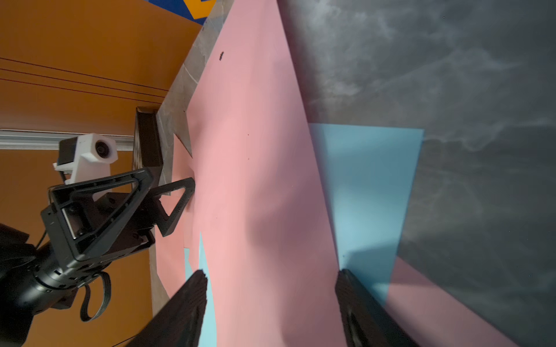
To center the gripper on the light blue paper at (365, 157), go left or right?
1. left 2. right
2. right
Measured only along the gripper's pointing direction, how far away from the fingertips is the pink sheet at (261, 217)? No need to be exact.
2 inches
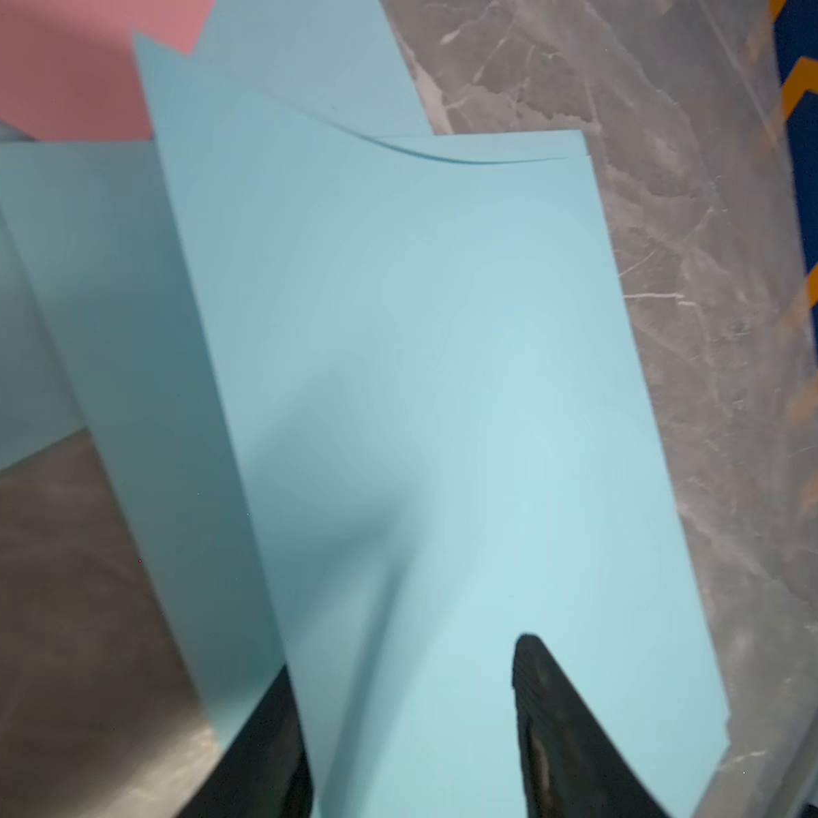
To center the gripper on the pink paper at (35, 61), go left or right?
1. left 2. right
1. left
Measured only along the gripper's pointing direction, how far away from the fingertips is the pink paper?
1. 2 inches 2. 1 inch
1. 2 inches
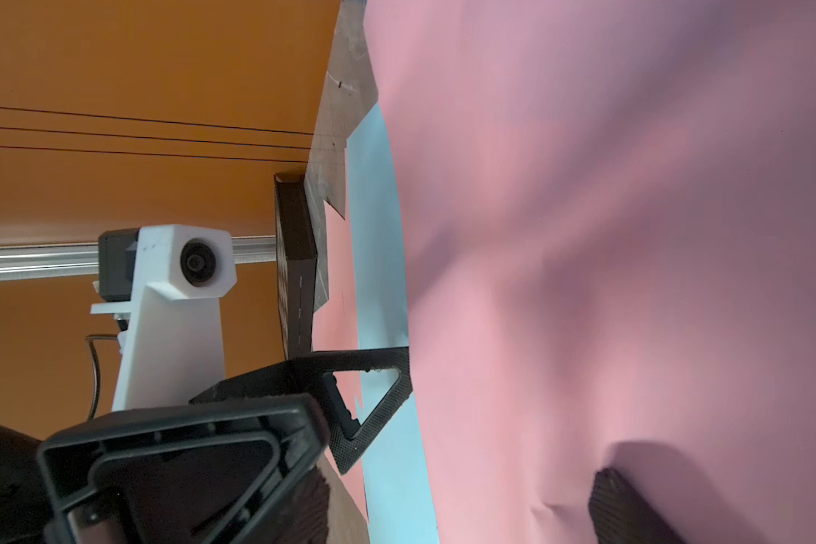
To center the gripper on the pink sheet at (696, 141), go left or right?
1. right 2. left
1. right
